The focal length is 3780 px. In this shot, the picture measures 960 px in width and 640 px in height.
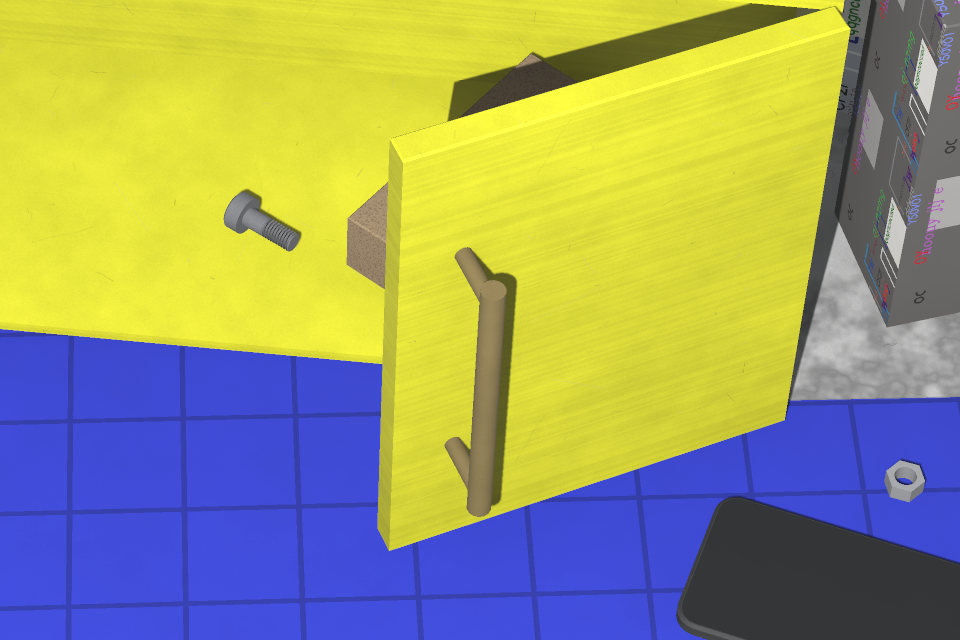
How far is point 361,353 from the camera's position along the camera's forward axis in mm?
1788

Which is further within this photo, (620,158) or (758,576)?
(758,576)

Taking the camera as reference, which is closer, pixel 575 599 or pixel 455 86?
pixel 575 599

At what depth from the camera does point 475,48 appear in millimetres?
1882

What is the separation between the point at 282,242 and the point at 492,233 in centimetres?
26.3

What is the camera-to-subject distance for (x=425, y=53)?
6.194ft

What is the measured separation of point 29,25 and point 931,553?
527mm

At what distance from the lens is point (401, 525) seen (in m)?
1.708

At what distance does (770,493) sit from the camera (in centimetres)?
175.4

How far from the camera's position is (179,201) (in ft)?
6.047

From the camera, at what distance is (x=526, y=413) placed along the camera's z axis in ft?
5.520

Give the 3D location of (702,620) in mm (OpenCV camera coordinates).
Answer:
(100, 135, 1697)

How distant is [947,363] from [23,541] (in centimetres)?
44.6

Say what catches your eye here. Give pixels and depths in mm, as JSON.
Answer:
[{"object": "bolt", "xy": [258, 222], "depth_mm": 1819}]

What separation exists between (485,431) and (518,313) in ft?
0.174

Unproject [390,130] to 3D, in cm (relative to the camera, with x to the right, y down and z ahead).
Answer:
(-4.4, -9.4, 187.8)

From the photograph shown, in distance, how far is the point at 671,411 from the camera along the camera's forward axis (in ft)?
5.677

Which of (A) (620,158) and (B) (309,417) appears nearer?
(A) (620,158)
